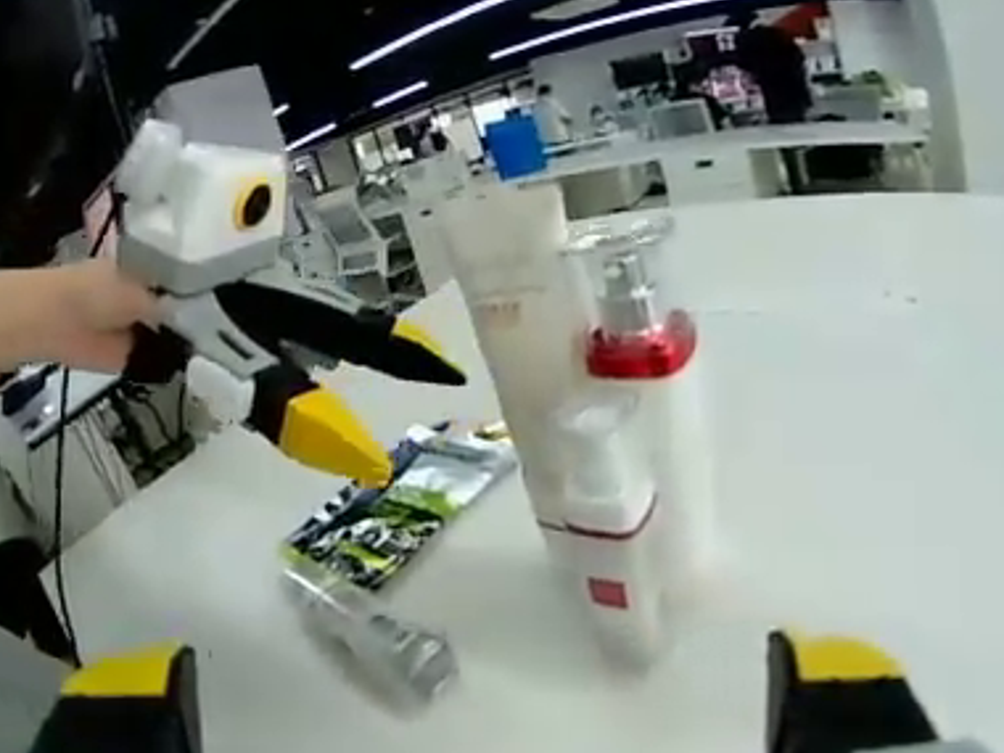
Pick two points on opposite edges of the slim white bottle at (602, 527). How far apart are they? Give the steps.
Actual span: about 2.9 cm
Endpoints: (565, 530), (652, 525)
Span in pixels = sqrt((652 - 565)^2 + (530 - 525)^2) = 87 px
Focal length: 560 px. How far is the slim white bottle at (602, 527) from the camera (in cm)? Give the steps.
Depth = focal length * actual span / span in pixels = 560 * 2.9 / 87 = 18.7 cm
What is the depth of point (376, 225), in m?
3.42
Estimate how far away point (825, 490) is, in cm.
25.7
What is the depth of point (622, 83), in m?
4.43
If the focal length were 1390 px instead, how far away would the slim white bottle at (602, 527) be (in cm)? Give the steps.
Depth = focal length * actual span / span in pixels = 1390 * 2.9 / 87 = 46.3 cm
